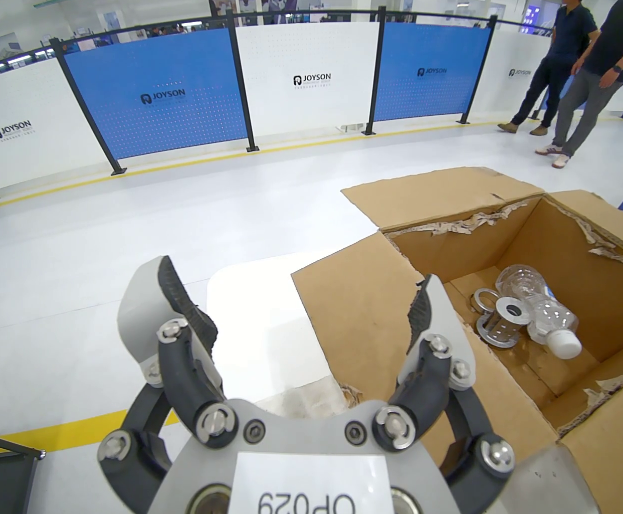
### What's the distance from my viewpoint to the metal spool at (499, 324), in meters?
Maybe 0.33 metres.

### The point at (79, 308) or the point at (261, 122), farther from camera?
The point at (261, 122) is further away.

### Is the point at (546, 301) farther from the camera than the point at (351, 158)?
no

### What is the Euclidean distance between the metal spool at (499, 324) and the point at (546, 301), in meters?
It comes to 0.07 metres.

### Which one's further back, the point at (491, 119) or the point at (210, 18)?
The point at (491, 119) is more distant.

